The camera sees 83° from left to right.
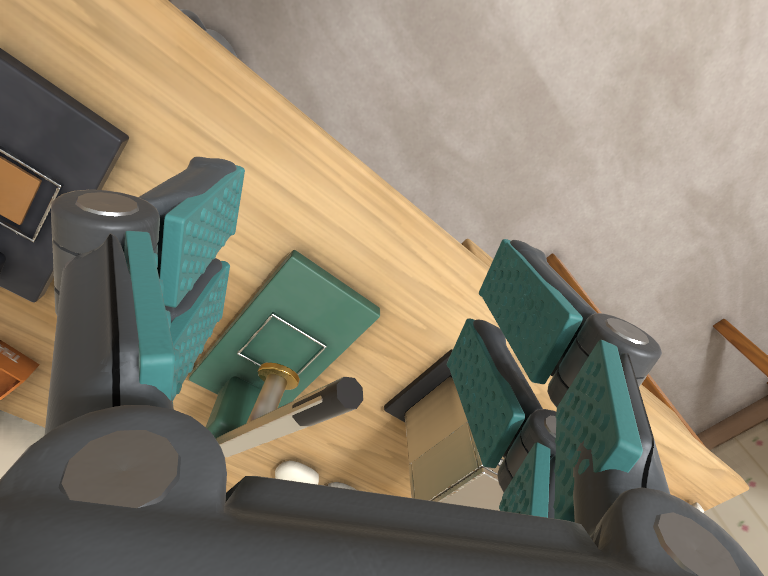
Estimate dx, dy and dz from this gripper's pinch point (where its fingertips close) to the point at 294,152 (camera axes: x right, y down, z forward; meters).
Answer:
(-0.083, -0.139, 0.312)

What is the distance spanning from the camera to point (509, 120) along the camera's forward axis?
125.8 cm

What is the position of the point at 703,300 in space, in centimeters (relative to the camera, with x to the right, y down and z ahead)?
(118.6, 4.6, 162.6)

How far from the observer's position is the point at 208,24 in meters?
1.11

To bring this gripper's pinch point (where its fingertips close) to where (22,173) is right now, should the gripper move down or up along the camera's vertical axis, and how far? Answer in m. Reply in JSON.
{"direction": "up", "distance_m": 0.112}

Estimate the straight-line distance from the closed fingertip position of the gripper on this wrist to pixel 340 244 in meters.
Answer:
0.37

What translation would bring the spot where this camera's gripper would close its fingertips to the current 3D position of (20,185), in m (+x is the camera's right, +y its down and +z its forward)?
(-0.346, -0.102, 0.296)

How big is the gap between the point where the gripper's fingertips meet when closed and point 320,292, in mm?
384

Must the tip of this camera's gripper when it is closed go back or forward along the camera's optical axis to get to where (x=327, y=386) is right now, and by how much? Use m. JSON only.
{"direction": "forward", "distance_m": 0.217}

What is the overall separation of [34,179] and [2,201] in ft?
0.15

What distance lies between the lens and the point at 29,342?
0.56m

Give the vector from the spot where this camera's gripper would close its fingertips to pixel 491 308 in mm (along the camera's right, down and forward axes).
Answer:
(40, 4, 5)

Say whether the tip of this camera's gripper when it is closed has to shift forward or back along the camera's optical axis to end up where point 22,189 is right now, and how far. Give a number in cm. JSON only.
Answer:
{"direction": "forward", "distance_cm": 29.8}

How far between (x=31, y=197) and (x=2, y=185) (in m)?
0.03

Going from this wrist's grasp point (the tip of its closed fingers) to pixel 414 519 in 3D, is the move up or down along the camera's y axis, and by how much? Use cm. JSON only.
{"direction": "down", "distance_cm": 2.0}

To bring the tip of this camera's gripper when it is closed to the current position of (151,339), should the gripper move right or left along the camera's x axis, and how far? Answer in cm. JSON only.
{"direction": "left", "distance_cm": 2.0}

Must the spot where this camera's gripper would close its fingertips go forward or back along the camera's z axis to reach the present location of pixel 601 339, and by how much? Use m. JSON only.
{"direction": "back", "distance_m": 0.038}

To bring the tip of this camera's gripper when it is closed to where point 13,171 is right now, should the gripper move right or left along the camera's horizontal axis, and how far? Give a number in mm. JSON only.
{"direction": "left", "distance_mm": 346}

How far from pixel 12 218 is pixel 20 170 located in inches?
2.23

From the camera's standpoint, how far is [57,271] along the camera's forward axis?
7.4 centimetres
